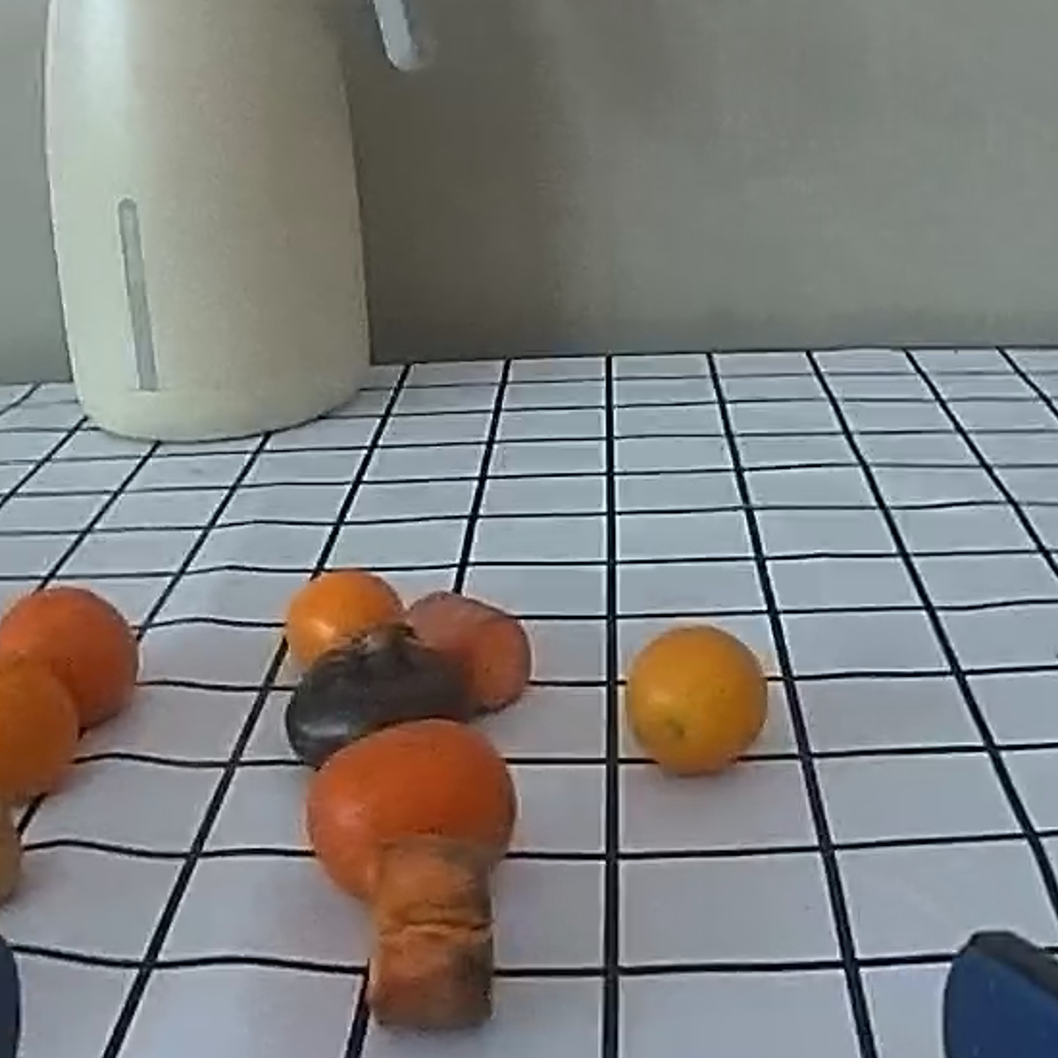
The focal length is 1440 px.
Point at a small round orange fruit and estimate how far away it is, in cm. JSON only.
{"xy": [697, 689], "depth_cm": 32.5}
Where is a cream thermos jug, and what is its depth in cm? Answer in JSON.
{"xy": [206, 202], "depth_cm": 54.5}
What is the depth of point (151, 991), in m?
0.274
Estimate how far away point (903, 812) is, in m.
0.316
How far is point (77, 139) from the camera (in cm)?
54.5
